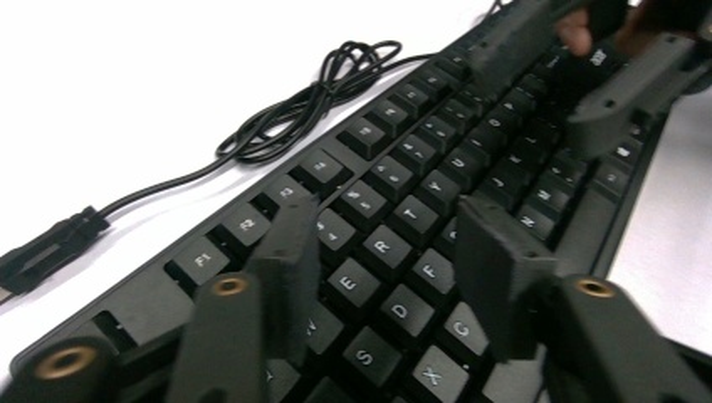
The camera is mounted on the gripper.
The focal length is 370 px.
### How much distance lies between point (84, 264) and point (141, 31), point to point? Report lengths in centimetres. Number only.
15.7

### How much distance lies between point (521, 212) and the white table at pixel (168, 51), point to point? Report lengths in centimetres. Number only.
20.9

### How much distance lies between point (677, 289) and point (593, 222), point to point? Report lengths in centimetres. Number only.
5.1

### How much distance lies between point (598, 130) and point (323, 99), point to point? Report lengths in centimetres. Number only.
12.3

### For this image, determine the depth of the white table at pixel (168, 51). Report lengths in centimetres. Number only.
21.1

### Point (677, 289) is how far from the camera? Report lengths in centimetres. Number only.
16.1

